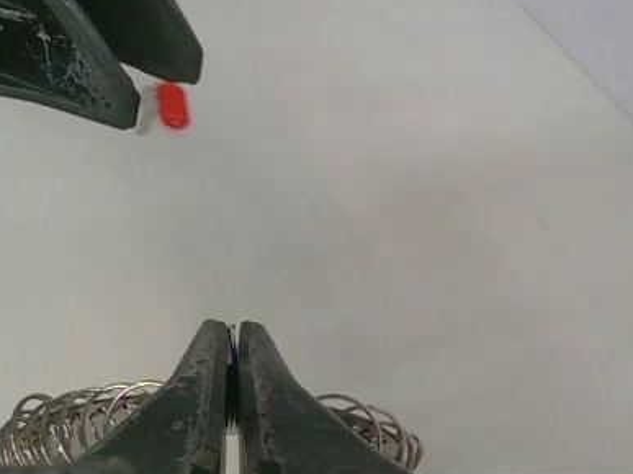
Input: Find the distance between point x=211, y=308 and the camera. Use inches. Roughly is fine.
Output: roughly 17in
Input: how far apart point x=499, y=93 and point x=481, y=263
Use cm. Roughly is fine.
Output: roughly 21cm
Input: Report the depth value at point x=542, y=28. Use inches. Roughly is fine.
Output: roughly 29in
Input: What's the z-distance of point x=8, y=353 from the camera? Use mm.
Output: roughly 371mm
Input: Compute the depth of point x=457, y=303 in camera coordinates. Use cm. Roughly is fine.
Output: roughly 49cm
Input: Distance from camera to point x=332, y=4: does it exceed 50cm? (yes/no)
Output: yes
